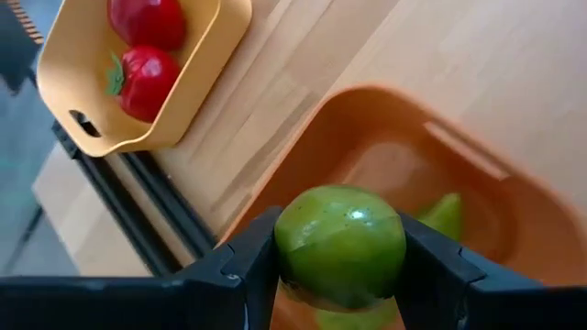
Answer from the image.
the orange basket near 440,174 is the destination; in depth from the camera, the green cucumber near 339,243 goes farther
from the camera's view, the green cucumber near 339,243 is, relative to the orange basket near 440,174, on the left.
For the orange basket near 440,174 versus the green cucumber near 339,243 in the camera frame, the vertical direction is up.
